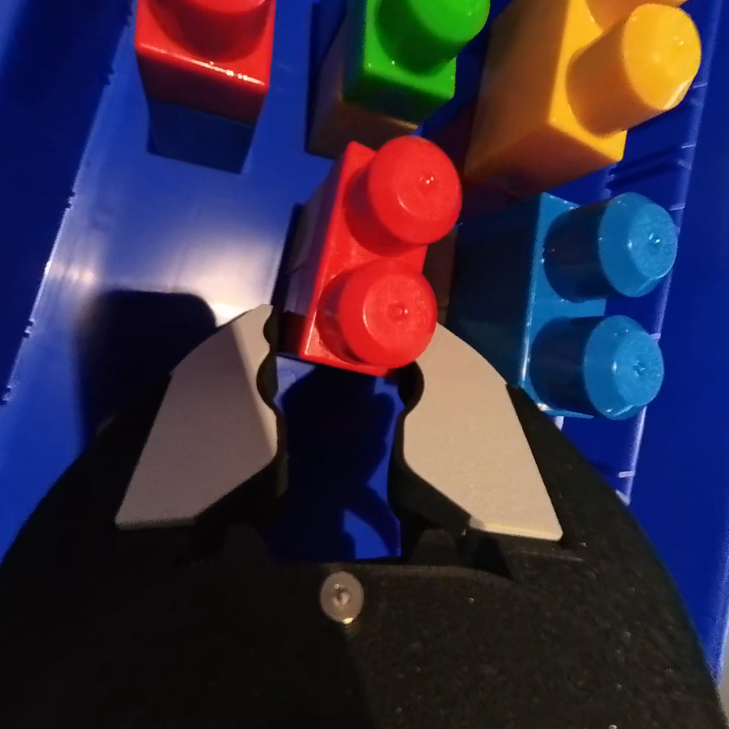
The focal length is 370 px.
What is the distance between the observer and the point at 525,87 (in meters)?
0.116

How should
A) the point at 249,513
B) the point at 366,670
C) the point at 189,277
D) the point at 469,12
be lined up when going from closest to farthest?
the point at 366,670 → the point at 249,513 → the point at 469,12 → the point at 189,277

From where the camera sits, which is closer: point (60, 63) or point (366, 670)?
point (366, 670)

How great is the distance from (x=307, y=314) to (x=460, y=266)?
6.7 cm

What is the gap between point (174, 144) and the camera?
12.1 cm

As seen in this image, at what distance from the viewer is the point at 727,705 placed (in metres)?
0.383

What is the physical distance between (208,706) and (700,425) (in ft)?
0.462

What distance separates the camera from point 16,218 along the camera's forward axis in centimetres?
9.6

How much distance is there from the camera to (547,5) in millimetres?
113

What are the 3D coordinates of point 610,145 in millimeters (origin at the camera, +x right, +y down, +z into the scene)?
(75, -68, 115)

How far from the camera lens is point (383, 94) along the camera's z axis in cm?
11.2

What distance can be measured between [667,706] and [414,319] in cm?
6.9

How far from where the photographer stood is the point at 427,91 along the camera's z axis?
0.364 feet

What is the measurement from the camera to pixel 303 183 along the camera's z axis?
0.153 meters

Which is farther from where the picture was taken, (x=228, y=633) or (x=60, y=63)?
(x=60, y=63)

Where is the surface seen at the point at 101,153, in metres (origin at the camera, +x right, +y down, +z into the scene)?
(-0.094, -0.076, 0.121)

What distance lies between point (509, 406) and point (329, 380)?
93 mm
